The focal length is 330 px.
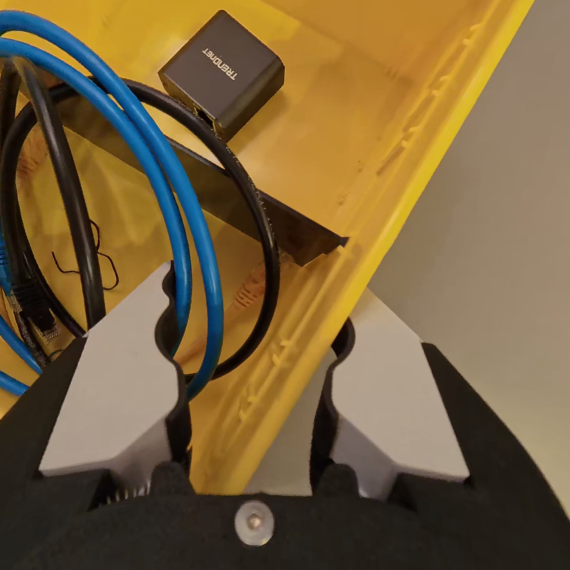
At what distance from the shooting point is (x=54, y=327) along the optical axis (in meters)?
0.168

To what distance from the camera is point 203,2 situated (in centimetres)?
20.9

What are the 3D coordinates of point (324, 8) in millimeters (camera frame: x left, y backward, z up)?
(-21, -201, 159)

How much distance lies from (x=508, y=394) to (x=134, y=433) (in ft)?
0.702

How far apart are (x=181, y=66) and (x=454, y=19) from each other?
0.140 meters

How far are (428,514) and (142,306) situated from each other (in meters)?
0.086

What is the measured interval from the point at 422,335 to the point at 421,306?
0.67 inches

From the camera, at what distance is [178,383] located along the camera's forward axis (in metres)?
0.073

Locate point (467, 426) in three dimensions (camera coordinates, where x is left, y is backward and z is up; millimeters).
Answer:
(-37, -71, -30)

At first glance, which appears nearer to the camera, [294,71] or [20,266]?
[20,266]

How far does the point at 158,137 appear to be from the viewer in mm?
105

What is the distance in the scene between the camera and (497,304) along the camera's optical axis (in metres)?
0.208

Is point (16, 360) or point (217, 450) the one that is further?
point (16, 360)

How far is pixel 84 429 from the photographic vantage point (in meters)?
0.062

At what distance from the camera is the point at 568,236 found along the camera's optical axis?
21.6 cm

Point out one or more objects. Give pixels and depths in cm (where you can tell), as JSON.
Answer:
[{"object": "black ethernet cord", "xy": [267, 226]}, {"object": "grey table", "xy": [540, 202], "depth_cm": 21.7}, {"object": "big yellow bin", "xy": [413, 142]}, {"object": "small black switch", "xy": [221, 70], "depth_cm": 18.3}, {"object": "coiled blue ethernet cord", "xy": [133, 135]}, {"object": "thin black divider", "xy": [234, 198]}]

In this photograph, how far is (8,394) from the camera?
0.470ft

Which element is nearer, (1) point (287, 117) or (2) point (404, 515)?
(2) point (404, 515)
